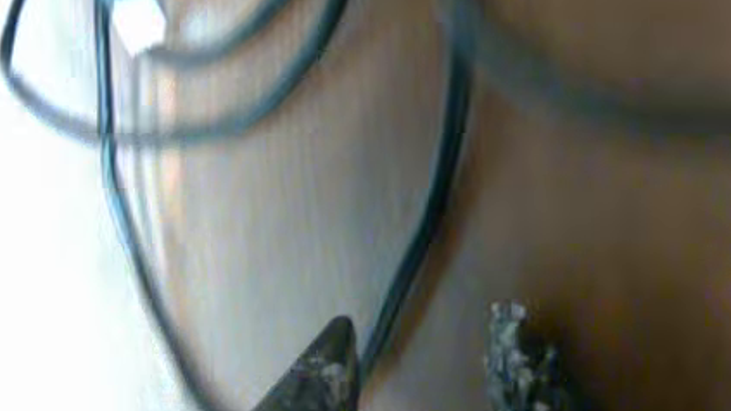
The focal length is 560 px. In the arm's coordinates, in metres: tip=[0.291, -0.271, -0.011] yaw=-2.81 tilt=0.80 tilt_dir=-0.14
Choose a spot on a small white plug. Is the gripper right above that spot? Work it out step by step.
Small white plug: at (137, 21)
Where the gripper would land: (465, 350)
Gap right in the picture ≈ -0.147 m
Gap up in the picture ≈ 0.075 m
Picture right, in the arm's axes = (cos(yaw), sin(yaw)) = (cos(-2.81), sin(-2.81)) = (-0.946, -0.326)
Picture up, in the arm's axes = (-sin(yaw), cos(yaw)) = (0.326, -0.946)
Move = gap right * picture right + gap up * picture up = -0.147 * (-0.946, -0.326) + 0.075 * (0.326, -0.946) = (0.164, -0.023) m
New position = tip + move = (0.291, -0.271) + (0.164, -0.023) = (0.455, -0.294) m
Distance to move = sqrt(0.164^2 + (-0.023)^2) = 0.166 m
Lined up (within 0.02 m)? 0.166 >= 0.02, so no
